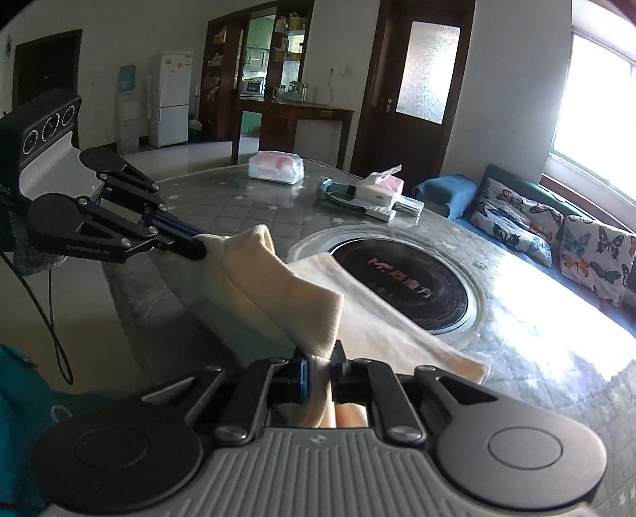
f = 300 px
What's the camera depth reading for the garment?
[A] 10.0 centimetres
[B] 24.9 centimetres
[C] 15.8 centimetres
[D] 6.4 centimetres
[C]
ok so the wrapped tissue pack and the round dark inset, which one is further away from the camera in this shot
[A] the wrapped tissue pack
[B] the round dark inset
[A]
How long is the wrapped tissue pack?
[A] 14.3 centimetres
[B] 29.5 centimetres
[C] 20.6 centimetres
[D] 10.0 centimetres
[A]
please estimate depth for the table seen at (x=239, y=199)
[A] 120.4 centimetres
[B] 59.4 centimetres
[B]
